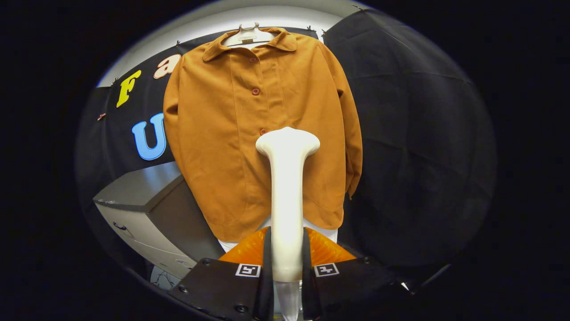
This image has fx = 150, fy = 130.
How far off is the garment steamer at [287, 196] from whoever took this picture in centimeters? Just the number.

13.4

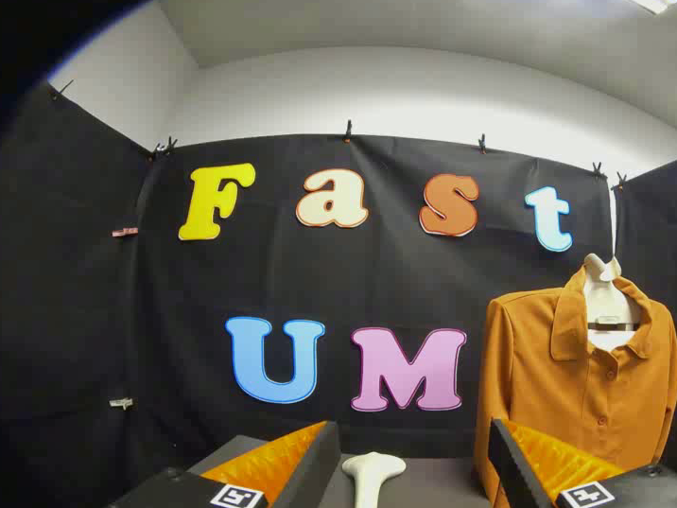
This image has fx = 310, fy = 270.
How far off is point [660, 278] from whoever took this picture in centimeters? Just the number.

63.0

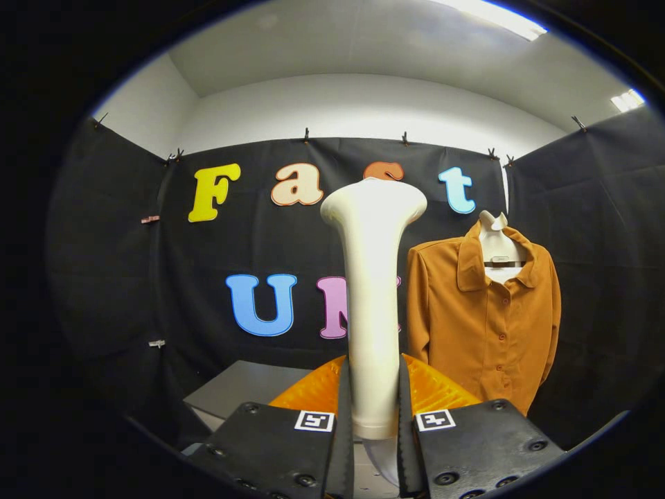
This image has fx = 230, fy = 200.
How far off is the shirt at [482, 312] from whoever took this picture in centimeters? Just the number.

37.6

